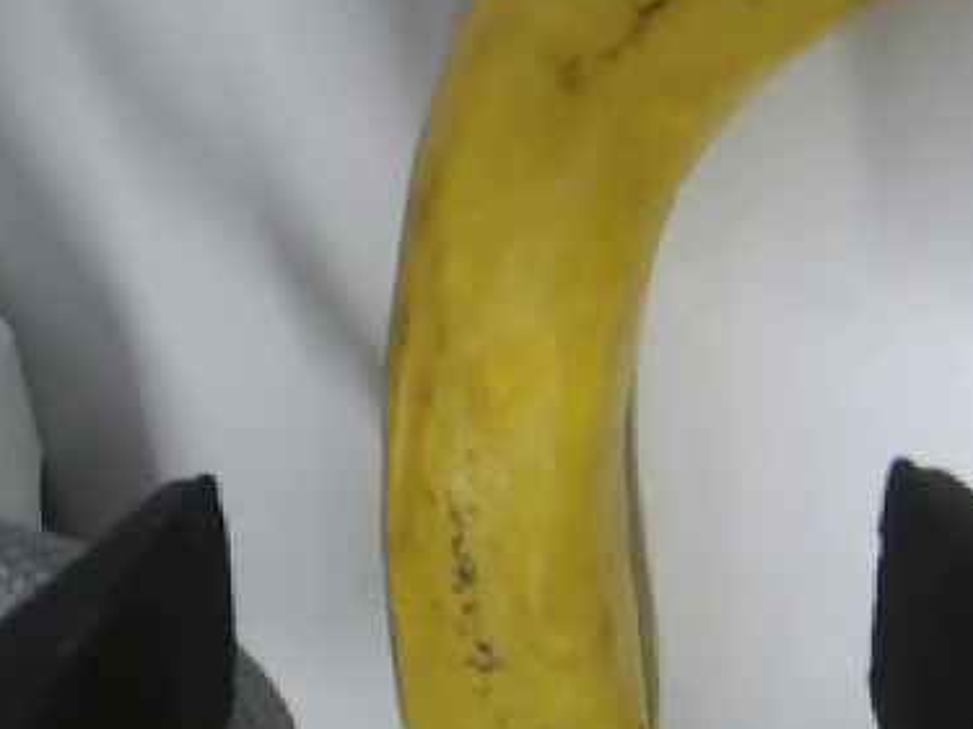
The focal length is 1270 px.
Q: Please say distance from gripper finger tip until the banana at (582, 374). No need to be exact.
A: Approx. 2 in
